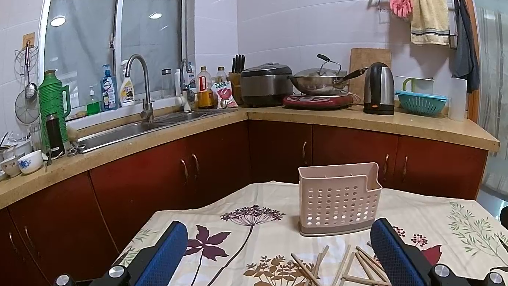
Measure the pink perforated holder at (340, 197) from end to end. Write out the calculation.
Physical size ~ 15.7 cm
Opposite edges: (338, 165), (342, 233)
Apparent size = sqrt((342 - 338)**2 + (233 - 165)**2) = 68 px
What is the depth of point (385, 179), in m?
0.817
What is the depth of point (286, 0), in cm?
135.5
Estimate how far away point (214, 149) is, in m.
0.977
